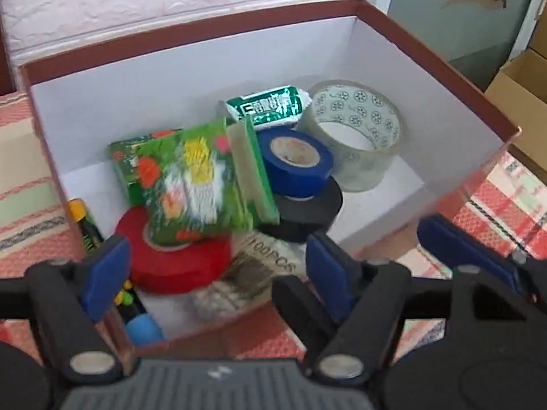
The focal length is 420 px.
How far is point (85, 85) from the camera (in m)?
0.259
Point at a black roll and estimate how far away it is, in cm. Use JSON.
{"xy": [312, 214], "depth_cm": 26.2}
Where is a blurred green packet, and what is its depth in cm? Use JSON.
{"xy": [193, 188], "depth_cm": 23.1}
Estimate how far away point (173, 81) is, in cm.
29.8
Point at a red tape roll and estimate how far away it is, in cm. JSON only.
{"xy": [170, 264], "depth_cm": 23.0}
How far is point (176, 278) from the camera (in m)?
0.227
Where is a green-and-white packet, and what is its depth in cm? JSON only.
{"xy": [272, 104], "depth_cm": 30.0}
